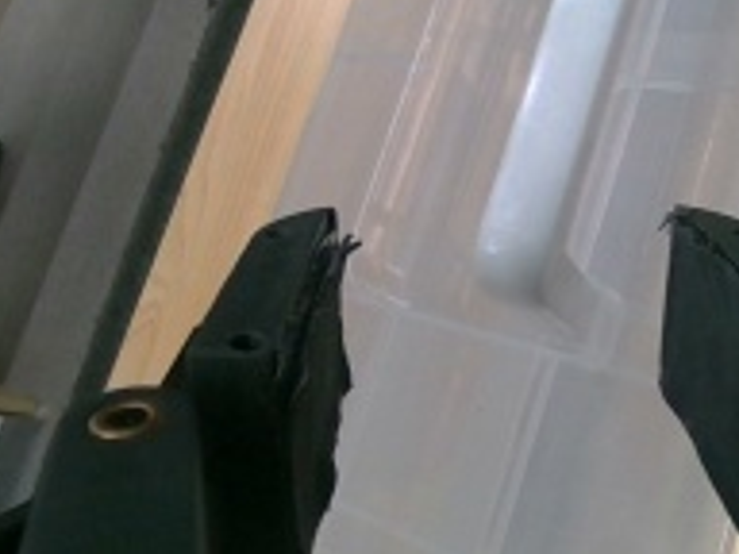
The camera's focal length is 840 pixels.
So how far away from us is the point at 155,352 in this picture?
51.1 cm.
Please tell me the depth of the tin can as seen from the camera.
Not in view.
